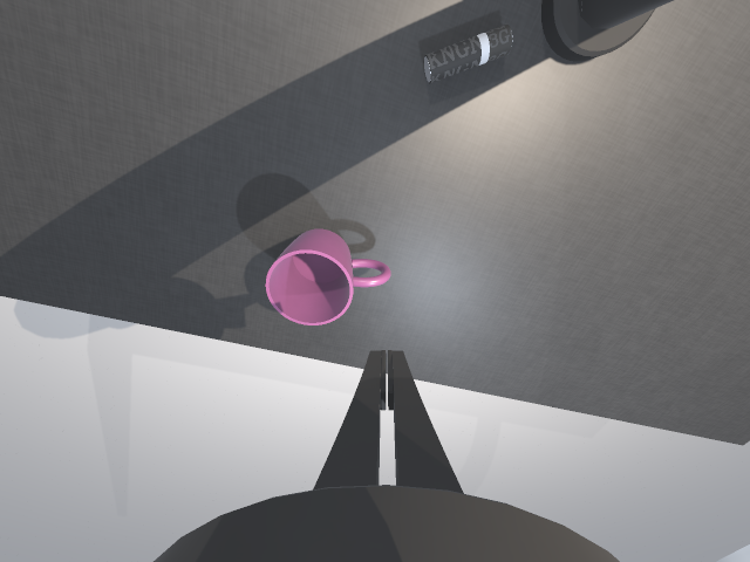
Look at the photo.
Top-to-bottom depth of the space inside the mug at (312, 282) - 3.1 in
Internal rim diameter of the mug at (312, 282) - 2.9 in
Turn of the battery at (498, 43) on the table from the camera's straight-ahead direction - 77 deg
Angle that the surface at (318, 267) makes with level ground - 0 deg
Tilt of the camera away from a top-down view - 27 deg
